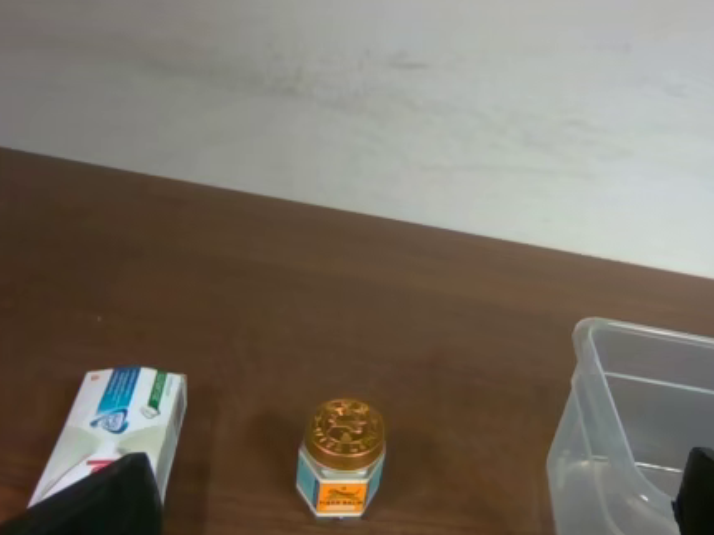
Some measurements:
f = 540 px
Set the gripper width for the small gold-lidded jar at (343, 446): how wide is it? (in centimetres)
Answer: Approx. 4.1 centimetres
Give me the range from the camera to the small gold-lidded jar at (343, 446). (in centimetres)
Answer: Approx. 25.4 centimetres
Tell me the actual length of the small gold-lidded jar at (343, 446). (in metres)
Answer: Approx. 0.058 metres
